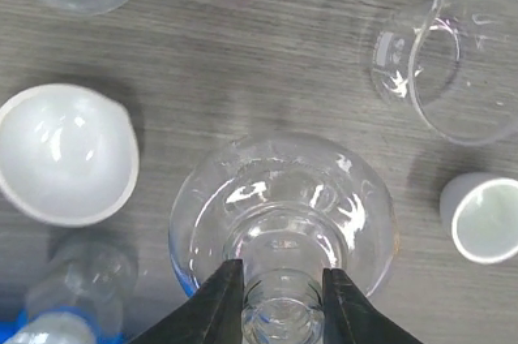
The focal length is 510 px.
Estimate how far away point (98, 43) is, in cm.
23.4
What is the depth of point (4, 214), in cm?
25.7
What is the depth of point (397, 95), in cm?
26.2
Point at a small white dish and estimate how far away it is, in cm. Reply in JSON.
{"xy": [61, 149], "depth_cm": 23.4}
